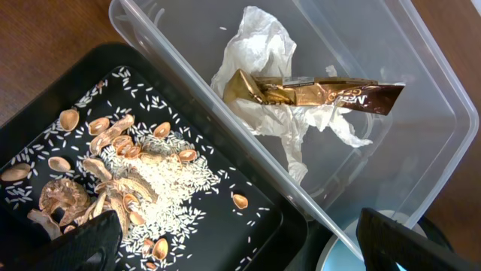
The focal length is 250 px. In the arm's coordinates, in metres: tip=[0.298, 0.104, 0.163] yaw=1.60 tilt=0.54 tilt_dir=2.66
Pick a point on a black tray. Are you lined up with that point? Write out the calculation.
Black tray: at (219, 245)
Going straight down, the gripper lands at: (194, 168)
Offset right in the picture ~ 0.030 m
Offset up in the picture ~ -0.087 m
Picture right, in the arm's axes = (cos(yaw), sin(yaw)) = (cos(1.60), sin(1.60)) = (-0.029, 1.000)
Picture up, in the arm's axes = (-sin(yaw), cos(yaw)) = (-1.000, -0.029)
Move = offset right * picture right + offset up * picture up = 0.030 * (-0.029, 1.000) + (-0.087) * (-1.000, -0.029) = (0.086, 0.033) m
New position = tip + move = (0.298, 0.104) + (0.086, 0.033) = (0.384, 0.137) m
Length of the move = sqrt(0.086**2 + 0.033**2) = 0.092 m
Lined up (within 0.02 m)? 0.092 >= 0.02, so no
